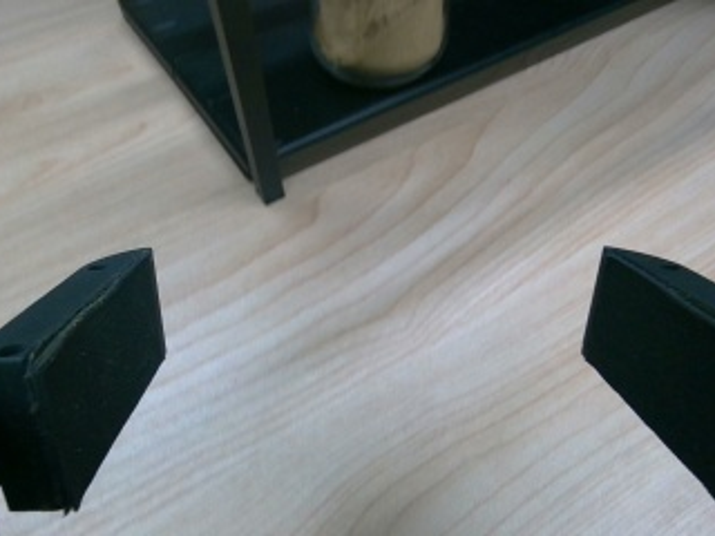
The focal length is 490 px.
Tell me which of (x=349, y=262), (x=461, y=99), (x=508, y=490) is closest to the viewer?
(x=508, y=490)

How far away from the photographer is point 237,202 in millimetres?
212

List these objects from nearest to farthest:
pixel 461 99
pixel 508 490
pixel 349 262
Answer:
pixel 508 490
pixel 349 262
pixel 461 99

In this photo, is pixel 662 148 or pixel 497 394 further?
pixel 662 148

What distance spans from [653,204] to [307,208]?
0.147 meters

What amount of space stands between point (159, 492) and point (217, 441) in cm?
2.1

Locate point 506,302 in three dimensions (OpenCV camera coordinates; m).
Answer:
(0.054, 0.013, 0.181)

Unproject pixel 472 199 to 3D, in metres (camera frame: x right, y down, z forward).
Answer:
(0.049, -0.029, 0.212)

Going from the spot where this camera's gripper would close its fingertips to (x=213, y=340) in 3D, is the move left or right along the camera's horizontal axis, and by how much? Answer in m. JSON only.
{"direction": "left", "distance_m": 0.056}

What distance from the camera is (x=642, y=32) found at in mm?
301

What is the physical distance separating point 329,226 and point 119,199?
97 mm

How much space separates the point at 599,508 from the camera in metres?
0.140

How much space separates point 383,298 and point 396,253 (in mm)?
22

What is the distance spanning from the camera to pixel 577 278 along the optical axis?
18.7 centimetres

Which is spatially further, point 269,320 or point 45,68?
point 45,68

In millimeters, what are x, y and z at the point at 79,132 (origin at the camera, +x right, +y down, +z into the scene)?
(-145, -70, 244)

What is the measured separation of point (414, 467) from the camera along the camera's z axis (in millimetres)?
147

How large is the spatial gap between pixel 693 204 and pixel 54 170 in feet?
0.952

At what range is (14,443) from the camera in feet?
0.198

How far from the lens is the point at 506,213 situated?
0.207 m

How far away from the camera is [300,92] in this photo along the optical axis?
9.16 inches

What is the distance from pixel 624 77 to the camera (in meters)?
0.271

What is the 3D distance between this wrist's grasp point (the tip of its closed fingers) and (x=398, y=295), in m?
0.071

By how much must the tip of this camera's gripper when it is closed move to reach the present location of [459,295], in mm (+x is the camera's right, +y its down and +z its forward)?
(33, 8, 70)

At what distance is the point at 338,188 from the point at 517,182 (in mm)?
80

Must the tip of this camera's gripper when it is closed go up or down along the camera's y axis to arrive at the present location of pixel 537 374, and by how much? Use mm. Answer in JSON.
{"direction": "down", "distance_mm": 33}
